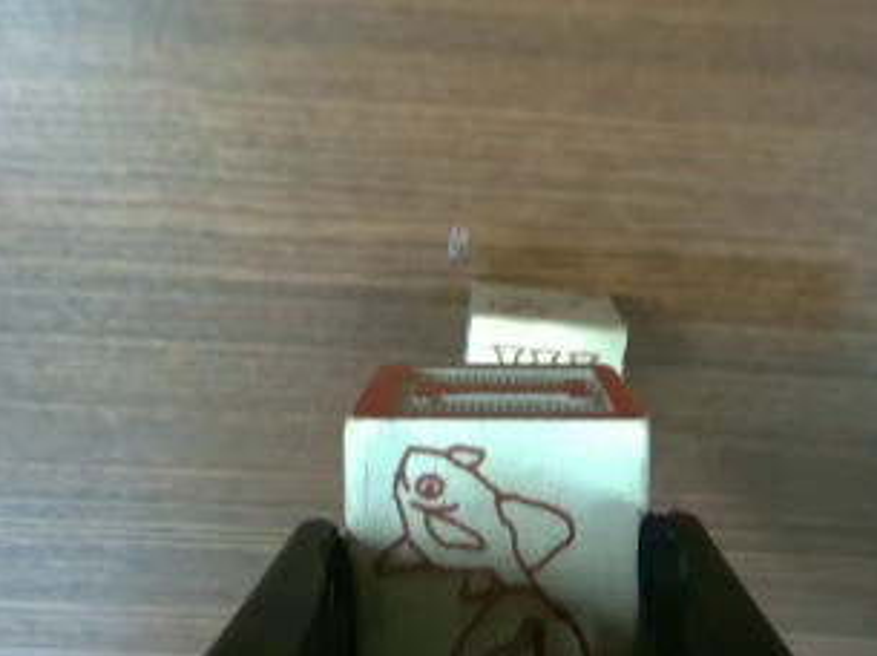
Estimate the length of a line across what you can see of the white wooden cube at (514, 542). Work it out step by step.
Actual span ≈ 2.8 cm
Endpoints: (352, 542), (636, 542)
Span in pixels = 636 − 352 = 284 px
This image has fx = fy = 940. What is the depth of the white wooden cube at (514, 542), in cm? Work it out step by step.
Depth = focal length × actual span ÷ span in pixels = 940 × 2.8 ÷ 284 = 9.3 cm
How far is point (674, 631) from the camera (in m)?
0.071
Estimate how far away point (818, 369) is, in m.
0.212
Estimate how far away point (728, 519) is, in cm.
21.8
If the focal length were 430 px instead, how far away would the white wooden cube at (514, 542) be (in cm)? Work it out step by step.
Depth = focal length × actual span ÷ span in pixels = 430 × 2.8 ÷ 284 = 4.2 cm
